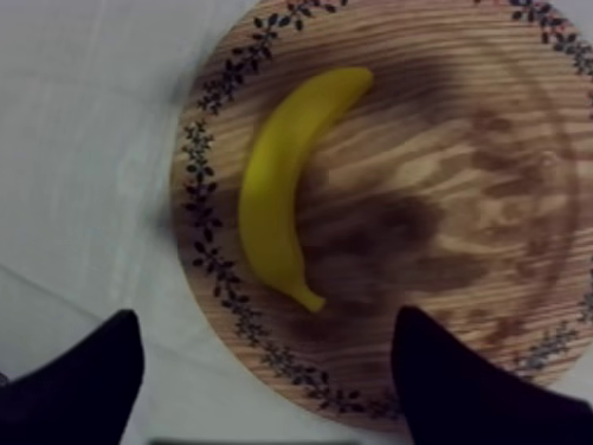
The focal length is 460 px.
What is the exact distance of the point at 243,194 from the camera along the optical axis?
26.0cm

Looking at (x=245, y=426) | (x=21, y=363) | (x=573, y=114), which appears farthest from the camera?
(x=21, y=363)

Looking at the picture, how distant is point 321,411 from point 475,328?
0.114 metres

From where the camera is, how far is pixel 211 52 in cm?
28.7

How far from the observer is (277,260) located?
0.266 metres

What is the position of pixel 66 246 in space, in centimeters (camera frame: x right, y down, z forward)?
(-17.8, 1.9, 32.5)

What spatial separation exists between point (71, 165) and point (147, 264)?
0.098 meters

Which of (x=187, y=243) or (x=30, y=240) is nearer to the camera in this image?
(x=187, y=243)

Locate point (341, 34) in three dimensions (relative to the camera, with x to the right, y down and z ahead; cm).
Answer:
(2.8, -11.6, 26.7)

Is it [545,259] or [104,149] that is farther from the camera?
[104,149]

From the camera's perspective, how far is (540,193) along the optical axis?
0.256m

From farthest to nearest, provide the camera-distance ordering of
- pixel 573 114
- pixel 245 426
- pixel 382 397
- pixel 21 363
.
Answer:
pixel 21 363 → pixel 245 426 → pixel 382 397 → pixel 573 114

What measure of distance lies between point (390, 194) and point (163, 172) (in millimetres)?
150

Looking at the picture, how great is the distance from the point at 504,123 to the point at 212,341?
9.41 inches

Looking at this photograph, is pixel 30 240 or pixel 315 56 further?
pixel 30 240

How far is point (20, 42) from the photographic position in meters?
0.317

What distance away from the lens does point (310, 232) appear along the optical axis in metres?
0.287

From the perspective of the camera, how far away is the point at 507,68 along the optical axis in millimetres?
251

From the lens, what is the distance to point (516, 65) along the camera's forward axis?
24.9cm

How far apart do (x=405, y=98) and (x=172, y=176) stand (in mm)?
156

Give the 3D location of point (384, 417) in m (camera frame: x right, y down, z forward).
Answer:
(0.058, 0.128, 0.280)

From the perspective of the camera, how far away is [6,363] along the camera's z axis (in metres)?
0.357

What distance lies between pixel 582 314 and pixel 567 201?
0.073m
